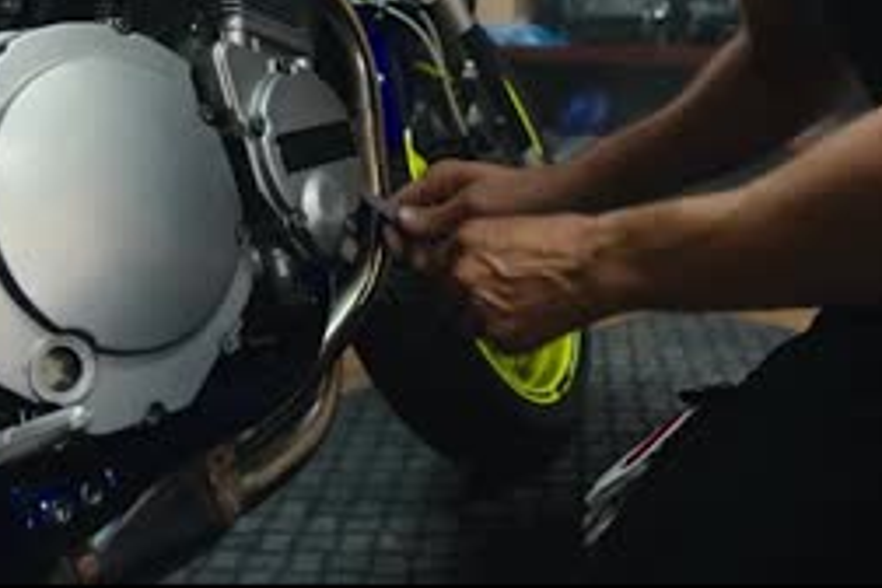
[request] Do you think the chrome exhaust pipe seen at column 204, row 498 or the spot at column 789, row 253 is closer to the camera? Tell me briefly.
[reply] It looks like the spot at column 789, row 253 is nearer.
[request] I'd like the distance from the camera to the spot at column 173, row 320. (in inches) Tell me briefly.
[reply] The spot at column 173, row 320 sits about 28.6 inches away.
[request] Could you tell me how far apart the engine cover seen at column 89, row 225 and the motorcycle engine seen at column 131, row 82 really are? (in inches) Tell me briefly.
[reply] Approximately 3.3 inches.
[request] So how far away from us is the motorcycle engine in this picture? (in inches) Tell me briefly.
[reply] Depth: 28.5 inches.
